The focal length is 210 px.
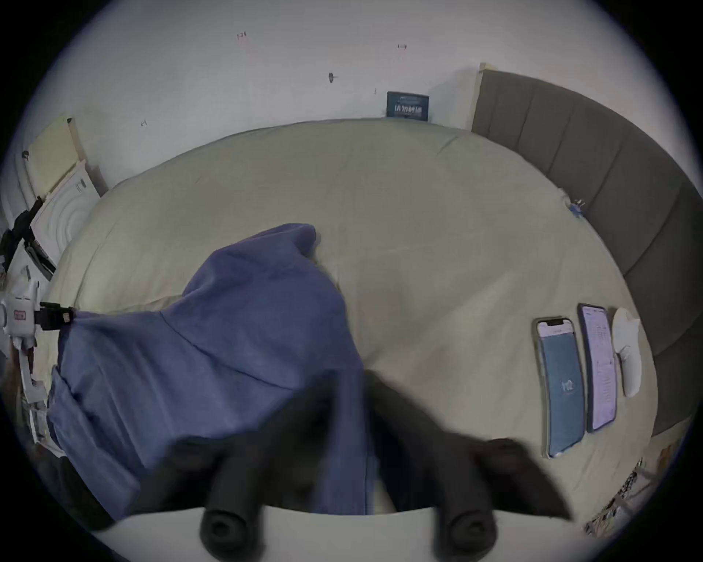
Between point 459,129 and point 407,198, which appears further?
point 459,129

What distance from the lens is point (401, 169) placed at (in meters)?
0.311

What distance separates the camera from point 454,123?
2.141ft

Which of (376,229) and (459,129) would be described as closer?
(376,229)

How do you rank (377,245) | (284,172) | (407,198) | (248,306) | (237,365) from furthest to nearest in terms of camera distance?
(284,172)
(407,198)
(377,245)
(248,306)
(237,365)

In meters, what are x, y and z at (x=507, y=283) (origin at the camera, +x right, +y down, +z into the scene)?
(0.158, 0.002, 0.173)

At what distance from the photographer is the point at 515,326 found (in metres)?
0.148

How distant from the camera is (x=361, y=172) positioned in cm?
30.4

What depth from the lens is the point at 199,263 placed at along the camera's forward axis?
20.0cm

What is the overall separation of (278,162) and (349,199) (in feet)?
0.709

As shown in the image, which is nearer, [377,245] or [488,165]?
[377,245]

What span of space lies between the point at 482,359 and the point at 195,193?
0.508m

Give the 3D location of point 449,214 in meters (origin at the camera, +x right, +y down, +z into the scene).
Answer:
(0.122, -0.083, 0.233)

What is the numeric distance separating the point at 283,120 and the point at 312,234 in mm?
792

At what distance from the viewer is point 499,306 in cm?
16.1

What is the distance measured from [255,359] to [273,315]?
3.7cm

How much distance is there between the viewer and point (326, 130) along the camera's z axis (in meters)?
0.514

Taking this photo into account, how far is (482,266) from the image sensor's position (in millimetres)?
186

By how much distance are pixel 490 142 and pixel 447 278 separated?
596 millimetres

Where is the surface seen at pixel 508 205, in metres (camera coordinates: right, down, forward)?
(0.239, -0.116, 0.245)

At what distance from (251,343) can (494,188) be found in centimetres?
39.8

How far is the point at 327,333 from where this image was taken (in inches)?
5.83

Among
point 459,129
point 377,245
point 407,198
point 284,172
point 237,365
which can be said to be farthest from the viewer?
point 459,129
